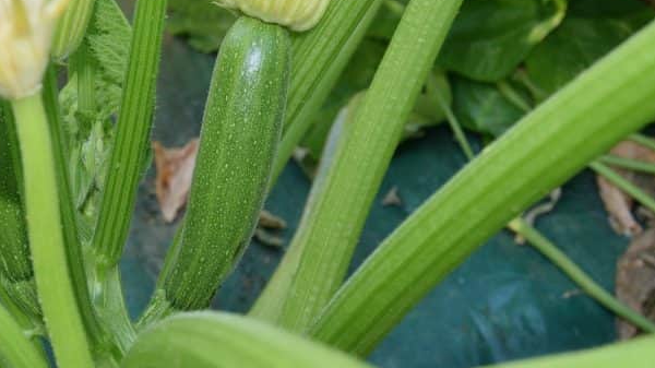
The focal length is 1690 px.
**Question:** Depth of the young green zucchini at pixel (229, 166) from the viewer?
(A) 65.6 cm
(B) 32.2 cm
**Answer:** (A) 65.6 cm

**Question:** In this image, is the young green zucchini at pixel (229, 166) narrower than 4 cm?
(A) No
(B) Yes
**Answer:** (B) Yes

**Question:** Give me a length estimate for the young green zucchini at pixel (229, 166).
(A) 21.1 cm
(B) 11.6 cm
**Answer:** (B) 11.6 cm

